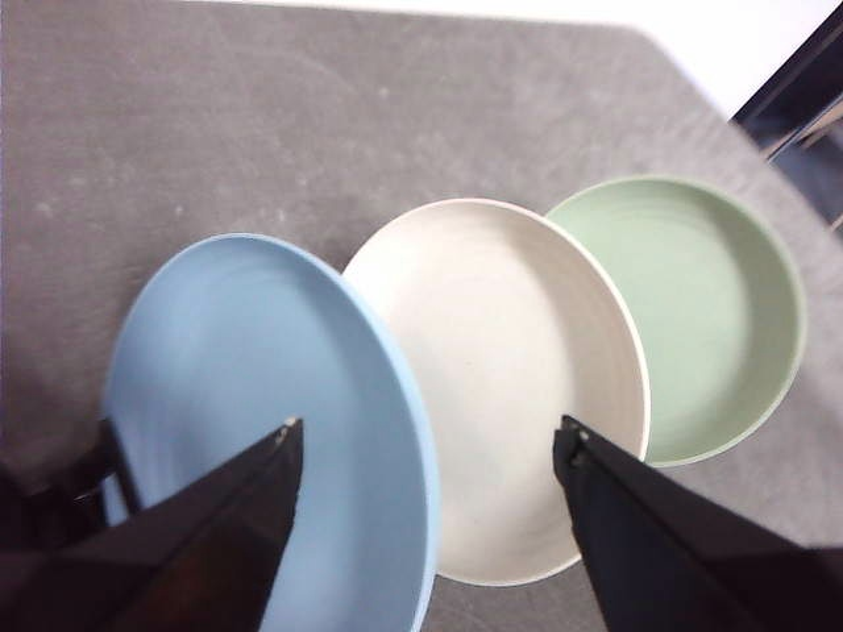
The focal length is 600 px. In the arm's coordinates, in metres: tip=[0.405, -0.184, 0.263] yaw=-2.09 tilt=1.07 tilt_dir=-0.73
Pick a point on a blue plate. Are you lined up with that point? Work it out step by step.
Blue plate: pixel (246, 336)
Going straight down, the gripper lands at: (291, 605)
Error right in the picture ≈ -0.043 m
Error up in the picture ≈ 0.101 m
Picture right, in the arm's axes = (cos(yaw), sin(yaw)) = (cos(-2.09), sin(-2.09)) = (-0.496, -0.868)
Picture up, in the arm's axes = (-sin(yaw), cos(yaw)) = (0.868, -0.496)
Move = error right · picture right + error up · picture up = -0.043 · (-0.496, -0.868) + 0.101 · (0.868, -0.496) = (0.109, -0.013) m
Target = tip + move = (0.405, -0.184) + (0.109, -0.013) = (0.514, -0.197) m
Distance to move = √(0.109² + (-0.013)²) = 0.110 m
Lined up (within 0.02 m)? 0.110 ≥ 0.02, so no
